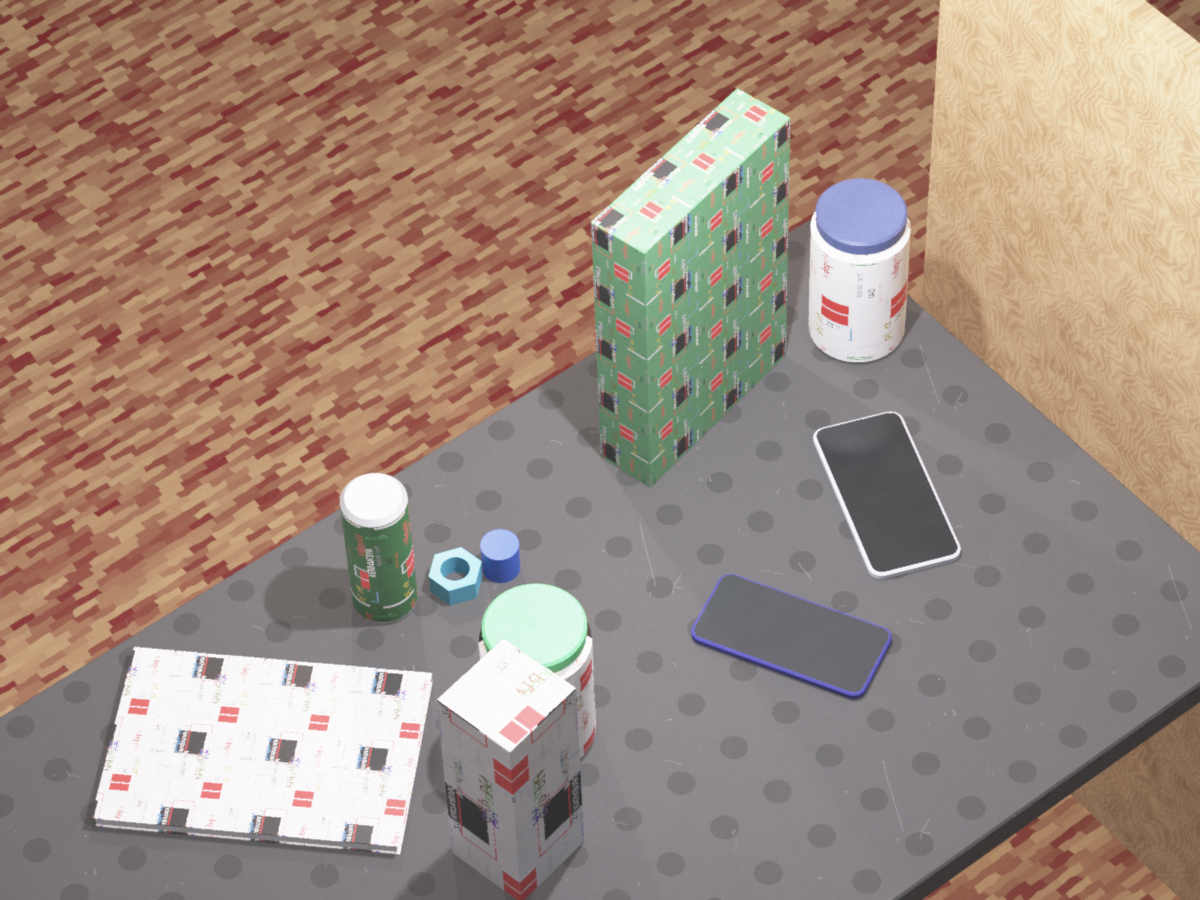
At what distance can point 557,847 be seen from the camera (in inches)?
113.86

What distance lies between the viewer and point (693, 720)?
2996 mm

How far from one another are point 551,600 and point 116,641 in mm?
1200

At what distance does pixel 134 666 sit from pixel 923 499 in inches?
25.78

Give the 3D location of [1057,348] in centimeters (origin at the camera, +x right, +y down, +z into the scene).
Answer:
(40.9, -9.1, 340.5)

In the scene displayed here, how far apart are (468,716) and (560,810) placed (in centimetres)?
14.6

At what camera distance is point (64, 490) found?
4127 mm

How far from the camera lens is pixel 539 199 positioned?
4.38 metres

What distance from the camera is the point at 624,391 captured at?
10.075 feet

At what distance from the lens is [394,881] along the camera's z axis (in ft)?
9.54

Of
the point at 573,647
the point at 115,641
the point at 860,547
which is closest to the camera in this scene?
the point at 573,647

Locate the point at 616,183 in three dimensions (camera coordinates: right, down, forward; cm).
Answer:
(1.9, -30.7, 439.1)

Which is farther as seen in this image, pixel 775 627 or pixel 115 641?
pixel 115 641

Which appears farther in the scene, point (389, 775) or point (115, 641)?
point (115, 641)

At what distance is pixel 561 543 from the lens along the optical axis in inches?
122.43

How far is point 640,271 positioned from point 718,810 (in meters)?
0.42

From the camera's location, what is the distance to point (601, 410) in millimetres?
3115
